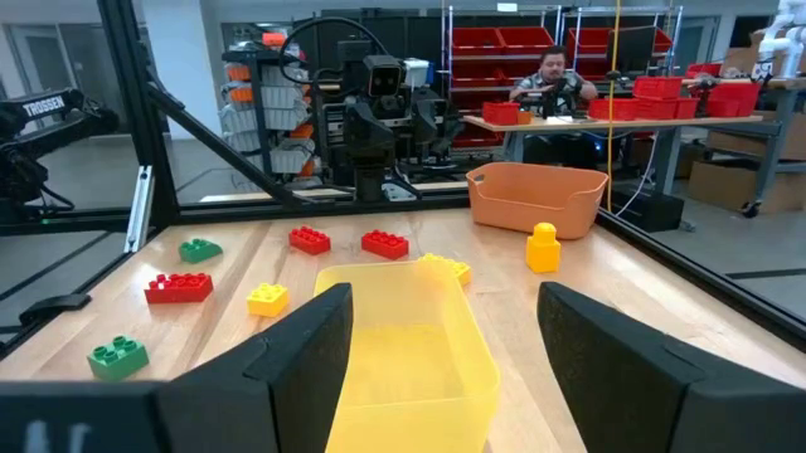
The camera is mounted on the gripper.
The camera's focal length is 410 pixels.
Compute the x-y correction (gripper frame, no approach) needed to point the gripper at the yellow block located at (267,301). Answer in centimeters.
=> In the end effector's frame, pointing the fingers straight at the yellow block located at (267,301) calls for a shift of 15.3 centimeters left and 16.2 centimeters down.
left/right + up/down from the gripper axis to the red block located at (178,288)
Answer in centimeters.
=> The sideways and vertical offset from the gripper's axis to the red block located at (178,288) is 26.4 centimeters left and 16.5 centimeters down.
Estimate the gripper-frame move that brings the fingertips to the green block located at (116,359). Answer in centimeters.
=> Measured from the fingertips in the gripper's frame, the green block located at (116,359) lies 25.2 centimeters left, 16.5 centimeters down and 18.0 centimeters forward.
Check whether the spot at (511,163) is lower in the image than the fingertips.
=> No.
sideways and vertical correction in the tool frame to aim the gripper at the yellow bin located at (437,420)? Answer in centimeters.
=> To line the gripper up with the yellow bin located at (437,420) in its own frame, it should move 0.8 centimeters right and 13.1 centimeters down.
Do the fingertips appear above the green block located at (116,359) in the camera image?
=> Yes.
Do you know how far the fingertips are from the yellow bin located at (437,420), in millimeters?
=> 156 millimeters away.
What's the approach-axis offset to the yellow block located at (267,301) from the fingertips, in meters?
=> It's 0.270 meters.
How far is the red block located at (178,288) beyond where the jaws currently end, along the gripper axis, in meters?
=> 0.302 meters more.
